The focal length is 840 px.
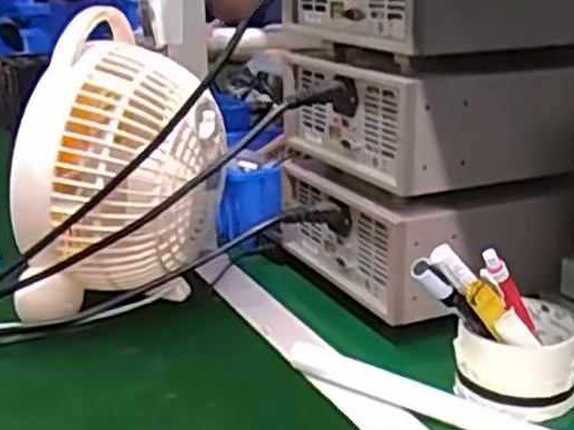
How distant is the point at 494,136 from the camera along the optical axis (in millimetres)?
667

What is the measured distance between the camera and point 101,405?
0.594 m

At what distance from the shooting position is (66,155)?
2.160 feet

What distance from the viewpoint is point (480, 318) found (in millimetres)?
560

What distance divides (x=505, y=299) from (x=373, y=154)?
0.189m

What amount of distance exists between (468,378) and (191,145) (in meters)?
0.295

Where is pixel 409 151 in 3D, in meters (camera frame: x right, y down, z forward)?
(0.094, -0.048, 0.641)

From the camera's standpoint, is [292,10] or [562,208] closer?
[562,208]

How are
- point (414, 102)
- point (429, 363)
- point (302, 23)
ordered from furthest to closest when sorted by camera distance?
point (302, 23) → point (429, 363) → point (414, 102)

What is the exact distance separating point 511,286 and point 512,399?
7.8 centimetres

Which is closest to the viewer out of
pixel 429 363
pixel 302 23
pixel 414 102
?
pixel 414 102

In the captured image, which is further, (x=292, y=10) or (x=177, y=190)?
(x=292, y=10)

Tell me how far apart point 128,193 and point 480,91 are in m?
0.289

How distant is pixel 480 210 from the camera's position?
67.9 cm

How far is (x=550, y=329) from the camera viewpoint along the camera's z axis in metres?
0.626

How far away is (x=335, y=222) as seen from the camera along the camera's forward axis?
74.9 cm

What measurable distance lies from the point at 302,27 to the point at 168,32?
177 millimetres

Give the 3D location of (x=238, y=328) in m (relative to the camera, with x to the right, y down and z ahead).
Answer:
(-0.042, 0.098, 0.720)

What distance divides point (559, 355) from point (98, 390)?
0.327 meters

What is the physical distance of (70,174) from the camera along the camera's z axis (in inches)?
26.28

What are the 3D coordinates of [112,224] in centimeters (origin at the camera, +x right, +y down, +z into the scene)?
(-14.0, 0.8, 67.7)

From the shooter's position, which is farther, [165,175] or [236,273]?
[236,273]

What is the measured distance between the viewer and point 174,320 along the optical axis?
0.753 m
